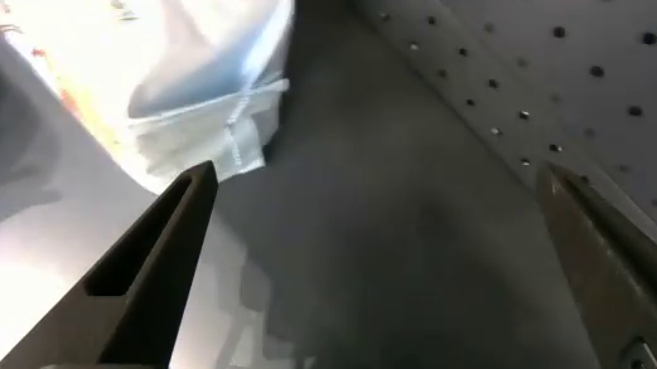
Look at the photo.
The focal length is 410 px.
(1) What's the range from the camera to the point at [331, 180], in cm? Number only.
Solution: 24.2
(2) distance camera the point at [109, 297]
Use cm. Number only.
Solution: 7.9
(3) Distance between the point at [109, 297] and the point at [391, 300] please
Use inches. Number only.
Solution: 6.8
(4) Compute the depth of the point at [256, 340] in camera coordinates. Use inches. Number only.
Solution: 8.0
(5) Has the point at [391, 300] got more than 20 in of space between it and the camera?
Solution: no
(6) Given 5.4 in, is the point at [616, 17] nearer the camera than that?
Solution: no
